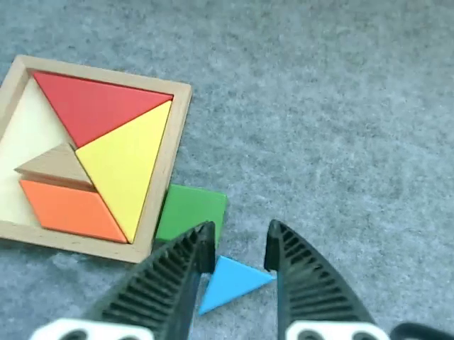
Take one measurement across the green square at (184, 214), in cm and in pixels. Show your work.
True span ~ 3.6 cm
Edge pixels: (162, 210), (222, 222)
Span in the image = sqrt((222 - 162)**2 + (222 - 210)**2) = 61 px
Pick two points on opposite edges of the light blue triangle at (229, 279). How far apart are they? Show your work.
True span ~ 2.3 cm
Edge pixels: (218, 257), (237, 296)
Span in the image = sqrt((237 - 218)**2 + (296 - 257)**2) = 43 px
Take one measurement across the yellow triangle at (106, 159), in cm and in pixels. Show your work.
True span ~ 4.7 cm
Edge pixels: (75, 151), (151, 172)
Span in the image = sqrt((151 - 75)**2 + (172 - 151)**2) = 79 px
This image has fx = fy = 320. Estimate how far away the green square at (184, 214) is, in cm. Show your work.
Distance from the camera = focal length * true span / span in the image = 320 * 3.6 / 61 = 18.9 cm
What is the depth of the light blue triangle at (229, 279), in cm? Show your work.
Distance from the camera = focal length * true span / span in the image = 320 * 2.3 / 43 = 17.1 cm
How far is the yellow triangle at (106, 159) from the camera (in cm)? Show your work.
Distance from the camera = focal length * true span / span in the image = 320 * 4.7 / 79 = 19.0 cm
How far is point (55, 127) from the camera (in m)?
0.209
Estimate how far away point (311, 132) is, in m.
0.221
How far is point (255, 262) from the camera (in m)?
0.191
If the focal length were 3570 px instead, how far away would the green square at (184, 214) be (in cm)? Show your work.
Distance from the camera = focal length * true span / span in the image = 3570 * 3.6 / 61 = 210.7 cm
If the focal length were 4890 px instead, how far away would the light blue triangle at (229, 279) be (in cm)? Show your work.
Distance from the camera = focal length * true span / span in the image = 4890 * 2.3 / 43 = 261.6 cm
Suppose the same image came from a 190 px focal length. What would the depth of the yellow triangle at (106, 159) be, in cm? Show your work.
Distance from the camera = focal length * true span / span in the image = 190 * 4.7 / 79 = 11.3 cm
